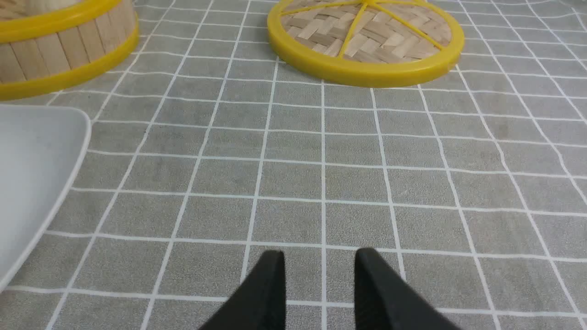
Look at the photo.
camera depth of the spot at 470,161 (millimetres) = 330
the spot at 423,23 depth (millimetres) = 456
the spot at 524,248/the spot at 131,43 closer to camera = spot at 524,248
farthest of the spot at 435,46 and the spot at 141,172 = spot at 435,46
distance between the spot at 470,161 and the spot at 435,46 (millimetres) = 159
